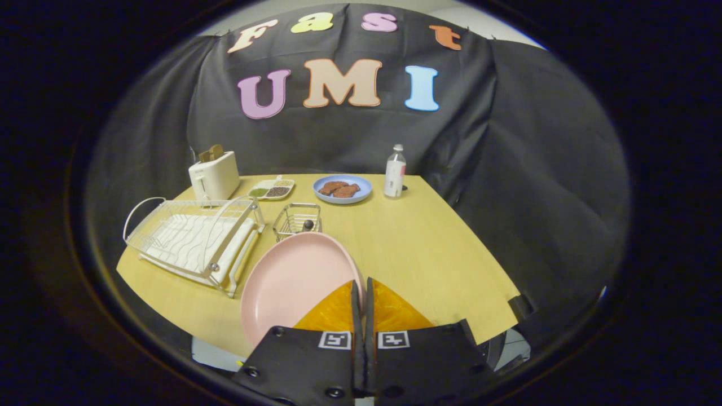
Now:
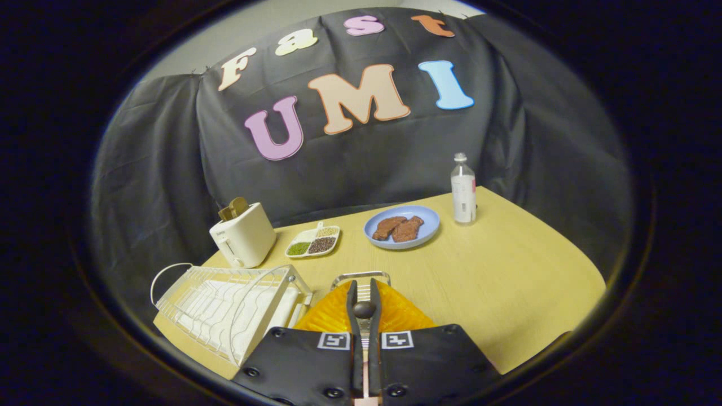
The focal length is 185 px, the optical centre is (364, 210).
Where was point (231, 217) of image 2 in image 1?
[209, 159]
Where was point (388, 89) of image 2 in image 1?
[369, 81]
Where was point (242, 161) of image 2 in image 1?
[225, 115]
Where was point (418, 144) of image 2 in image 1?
[376, 130]
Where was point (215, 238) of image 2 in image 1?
[192, 175]
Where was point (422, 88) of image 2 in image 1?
[398, 87]
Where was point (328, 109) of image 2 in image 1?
[313, 86]
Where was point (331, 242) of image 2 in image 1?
[286, 191]
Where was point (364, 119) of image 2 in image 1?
[339, 101]
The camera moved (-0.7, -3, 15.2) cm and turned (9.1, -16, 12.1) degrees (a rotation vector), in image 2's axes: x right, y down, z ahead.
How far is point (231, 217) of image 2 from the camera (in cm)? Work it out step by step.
Same point in image 1: (209, 159)
Lens distortion: too large to triangulate
Estimated depth ~ 46.5 cm
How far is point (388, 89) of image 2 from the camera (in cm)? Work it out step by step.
Same point in image 1: (369, 81)
Lens distortion: too large to triangulate
Estimated depth ~ 56.9 cm
